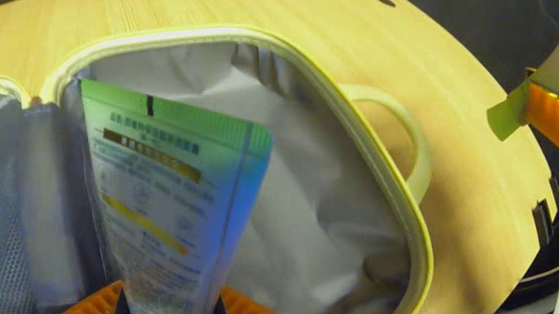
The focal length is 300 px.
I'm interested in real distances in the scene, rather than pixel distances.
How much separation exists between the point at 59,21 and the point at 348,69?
1.322ft

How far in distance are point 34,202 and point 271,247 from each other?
0.159 m

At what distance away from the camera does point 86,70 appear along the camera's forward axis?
18.8cm

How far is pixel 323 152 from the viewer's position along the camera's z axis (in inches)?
9.30

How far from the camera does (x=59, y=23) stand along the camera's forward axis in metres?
0.291

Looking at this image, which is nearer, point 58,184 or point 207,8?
point 58,184

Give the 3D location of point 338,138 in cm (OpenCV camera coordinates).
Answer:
(4.6, -1.5, 22.7)

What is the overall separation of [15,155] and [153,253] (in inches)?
6.24

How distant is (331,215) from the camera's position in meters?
0.222

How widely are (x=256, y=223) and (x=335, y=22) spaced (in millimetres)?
381

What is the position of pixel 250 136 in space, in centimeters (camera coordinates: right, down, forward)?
(-0.6, -0.5, 5.9)

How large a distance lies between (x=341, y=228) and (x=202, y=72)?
0.189 meters

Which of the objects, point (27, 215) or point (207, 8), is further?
point (207, 8)

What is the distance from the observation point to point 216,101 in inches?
10.43

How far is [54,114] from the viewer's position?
14.6cm

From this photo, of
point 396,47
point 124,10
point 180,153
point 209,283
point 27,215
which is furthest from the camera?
point 396,47

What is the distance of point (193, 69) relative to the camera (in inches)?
9.70

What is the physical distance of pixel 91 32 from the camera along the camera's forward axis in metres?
0.293

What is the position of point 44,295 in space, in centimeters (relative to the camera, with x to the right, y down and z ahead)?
(-10.4, 7.9, 9.4)

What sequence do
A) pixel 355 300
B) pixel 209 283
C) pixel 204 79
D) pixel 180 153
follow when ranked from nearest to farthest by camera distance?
pixel 180 153
pixel 209 283
pixel 355 300
pixel 204 79

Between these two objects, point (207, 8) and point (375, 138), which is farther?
point (207, 8)

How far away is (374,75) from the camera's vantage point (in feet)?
1.222

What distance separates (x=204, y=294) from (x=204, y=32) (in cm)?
22.1
